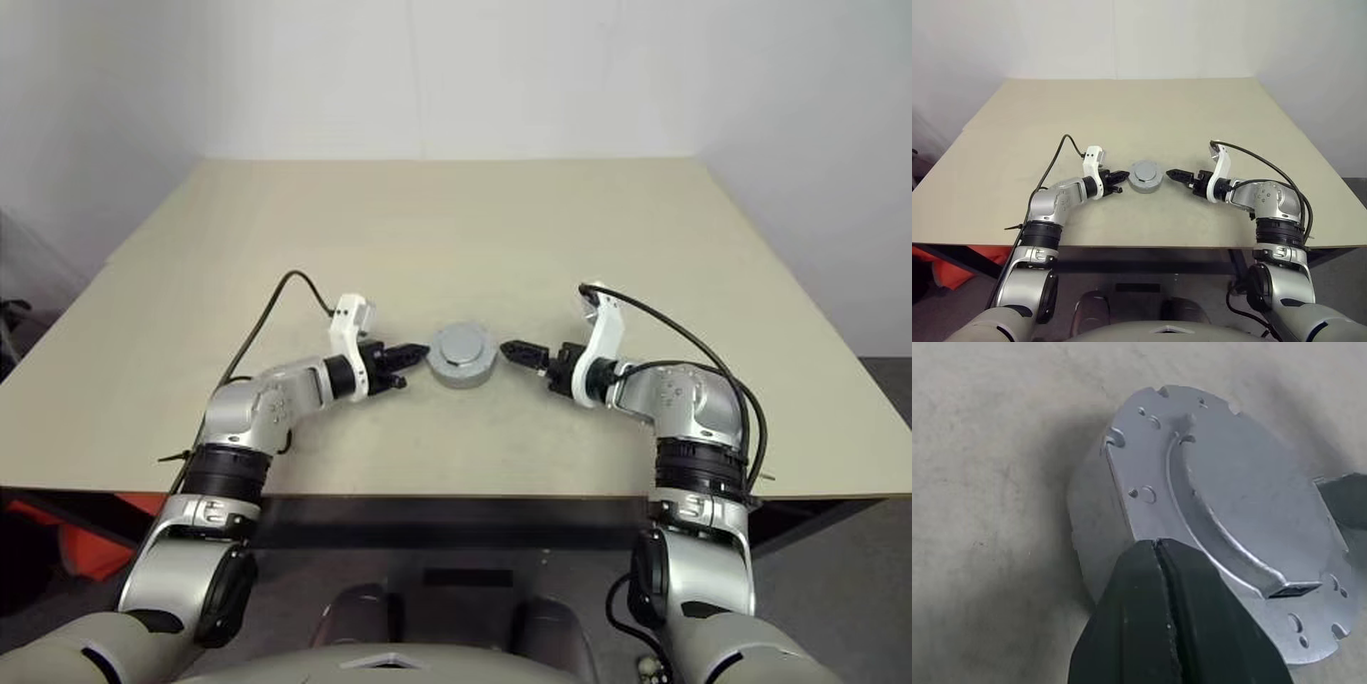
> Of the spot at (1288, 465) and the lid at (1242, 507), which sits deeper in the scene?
The spot at (1288, 465)
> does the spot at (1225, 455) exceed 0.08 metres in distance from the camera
Yep
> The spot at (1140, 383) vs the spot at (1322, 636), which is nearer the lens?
The spot at (1322, 636)
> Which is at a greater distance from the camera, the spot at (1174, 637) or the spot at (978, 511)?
The spot at (978, 511)
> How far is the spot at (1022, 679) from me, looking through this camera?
About 0.101 metres
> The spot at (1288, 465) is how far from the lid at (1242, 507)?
About 0.042 metres
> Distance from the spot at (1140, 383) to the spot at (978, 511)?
About 0.101 metres
